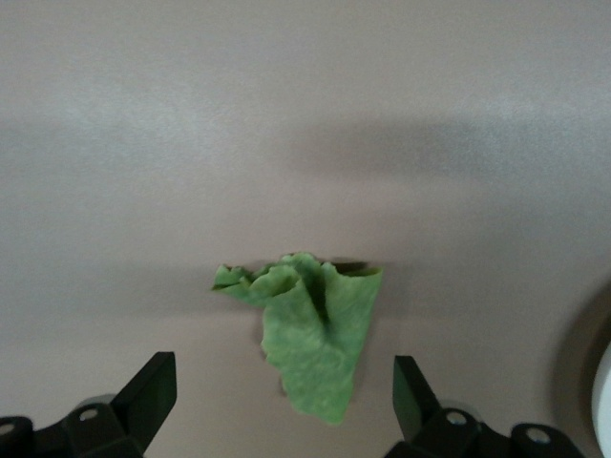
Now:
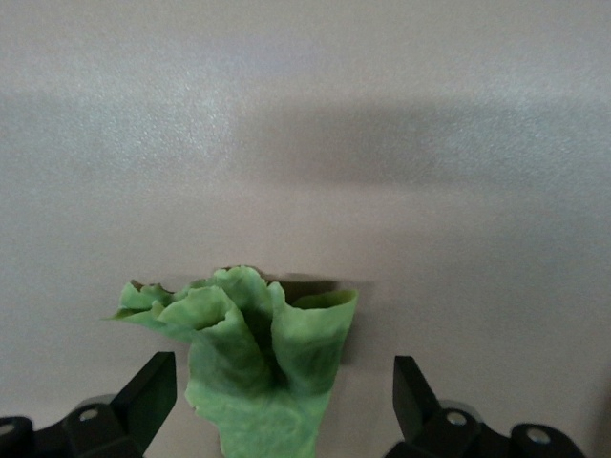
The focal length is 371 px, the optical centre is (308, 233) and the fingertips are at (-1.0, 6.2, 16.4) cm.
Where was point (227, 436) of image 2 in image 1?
[289, 376]
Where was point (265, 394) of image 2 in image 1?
[320, 339]
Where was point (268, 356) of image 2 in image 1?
[322, 314]
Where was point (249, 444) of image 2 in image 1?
[306, 378]
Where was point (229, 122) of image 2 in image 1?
[277, 137]
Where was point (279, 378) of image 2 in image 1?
[330, 328]
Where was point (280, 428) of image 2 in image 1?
[329, 365]
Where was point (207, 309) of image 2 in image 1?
[281, 281]
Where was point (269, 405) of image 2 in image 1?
[323, 347]
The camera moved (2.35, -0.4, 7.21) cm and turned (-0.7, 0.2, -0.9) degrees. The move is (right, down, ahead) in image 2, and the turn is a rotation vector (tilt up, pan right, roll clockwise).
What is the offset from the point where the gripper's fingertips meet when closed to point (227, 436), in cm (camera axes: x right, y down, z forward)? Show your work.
Same point in image 1: (289, 376)
Lens distortion: small
Corrected for the turn = (289, 376) rotated by (0.7, -0.2, 0.9) degrees = (286, 371)
Parallax in y = 371 - 436 = -65 px
Pixels from centre = 371 - 233 = 138 px
Depth = (focal length × move down - pixels from centre × move ahead) / parallax = (371 × (-0.4) - 138 × 7.21) / (-65) = (-148.4 - 994.98) / (-65) = -1143.38 / (-65) = 17.6 cm
Right of the camera = (x - centre x) × depth / focal length = (227 - 308) × 17.6 / 371 = -3.8 cm
Down from the camera = (y - centre y) × depth / focal length = (436 - 233) × 17.6 / 371 = 9.6 cm
From the fingertips = (right, down, depth) - fingertips = (-3.8, 9.6, 17.6) - (-1.0, 6.2, 16.4) = (-2.8, 3.4, 1.2) cm
Between the fingers? no
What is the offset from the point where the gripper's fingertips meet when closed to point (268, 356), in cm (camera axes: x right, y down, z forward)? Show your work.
Same point in image 1: (322, 314)
Lens distortion: small
Corrected for the turn = (322, 314) rotated by (0.7, -0.2, 0.9) degrees = (319, 309)
Parallax in x = 319 - 268 = 51 px
Pixels from centre = 319 - 308 = 11 px
Depth = (focal length × move right - pixels from centre × move ahead) / parallax = (371 × 2.35 - 11 × 7.21) / 51 = (871.85 - 79.31) / 51 = 792.54 / 51 = 15.5 cm
Right of the camera = (x - centre x) × depth / focal length = (268 - 308) × 15.5 / 371 = -1.7 cm
Down from the camera = (y - centre y) × depth / focal length = (356 - 233) × 15.5 / 371 = 5.1 cm
From the fingertips = (right, down, depth) - fingertips = (-1.7, 5.1, 15.5) - (-1.0, 6.2, 16.4) = (-0.7, -1.1, -0.9) cm
Between the fingers? maybe
